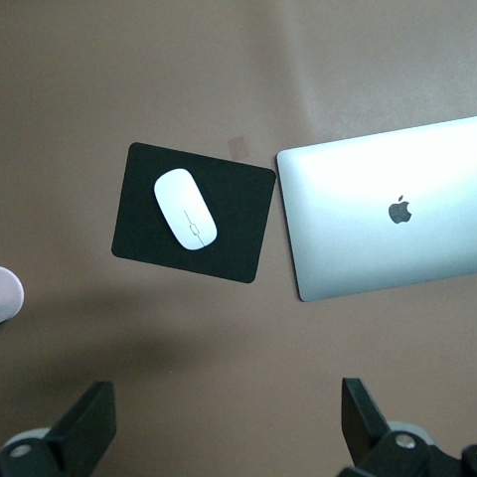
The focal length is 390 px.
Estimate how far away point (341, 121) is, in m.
0.519
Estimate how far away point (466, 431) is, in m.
0.557
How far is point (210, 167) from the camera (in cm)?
52.8
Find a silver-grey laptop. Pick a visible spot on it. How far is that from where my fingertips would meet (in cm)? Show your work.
Where the fingertips would meet: pixel (230, 388), depth ≈ 16.4 cm
Silver-grey laptop: pixel (406, 206), depth ≈ 52.1 cm
Forward = object depth - fingertip depth = 52.1 - 16.4 = 35.7 cm
Right of the fingertips ≈ 21.7 cm
Down from the fingertips ≈ -11.2 cm
Distance = sqrt(forward^2 + right^2 + down^2) = sqrt(35.7^2 + 21.7^2 + (-11.2)^2) = 43.3 cm
